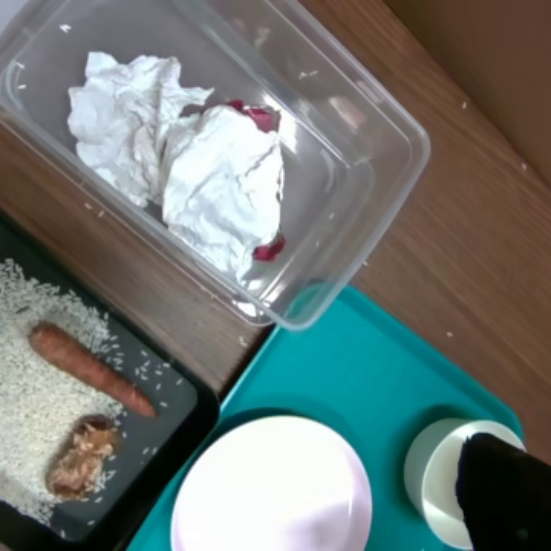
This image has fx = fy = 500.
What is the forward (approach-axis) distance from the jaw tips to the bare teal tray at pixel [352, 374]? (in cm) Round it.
Roughly 31 centimeters

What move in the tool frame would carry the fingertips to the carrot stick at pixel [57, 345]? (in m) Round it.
0.13 meters to the left; 0.14 meters down; 0.25 meters forward

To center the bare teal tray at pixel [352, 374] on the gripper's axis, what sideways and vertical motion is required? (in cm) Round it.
12 centimeters to the right; 22 centimeters down

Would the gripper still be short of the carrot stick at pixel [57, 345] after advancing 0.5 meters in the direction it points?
Nope

